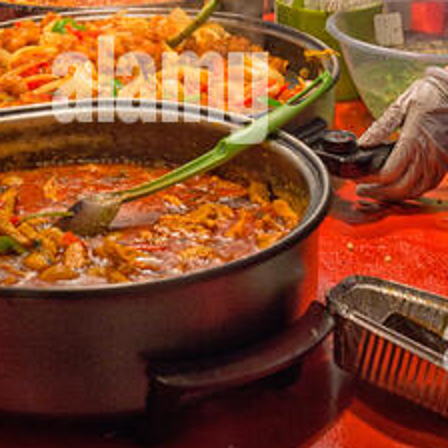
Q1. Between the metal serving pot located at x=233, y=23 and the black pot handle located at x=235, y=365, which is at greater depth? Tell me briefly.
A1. The metal serving pot is further.

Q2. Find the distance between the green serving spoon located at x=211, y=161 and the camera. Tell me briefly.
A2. Around 1.21 m.

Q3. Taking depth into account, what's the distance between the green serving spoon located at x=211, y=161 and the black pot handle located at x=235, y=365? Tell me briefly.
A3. My estimate is 0.21 m.

